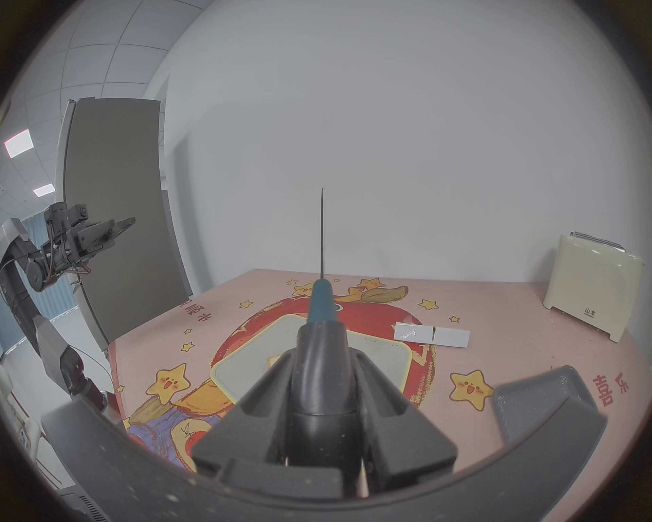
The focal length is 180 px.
Query: What is the distance between the small white strip at x=431, y=335 and the spot at pixel x=351, y=153, measured point to point?
Result: I'd say 0.464m.
Query: Of the two, the small white strip at x=431, y=335 and the spot at pixel x=351, y=153, which one is farther back?
Result: The spot at pixel x=351, y=153 is the farther one.
Query: I'd like the distance from the camera to the spot at pixel x=207, y=378.
Result: 0.208m or so.
Query: Which object, the spot at pixel x=478, y=341 or the spot at pixel x=457, y=317, has more distance to the camera?
Result: Farther: the spot at pixel x=457, y=317
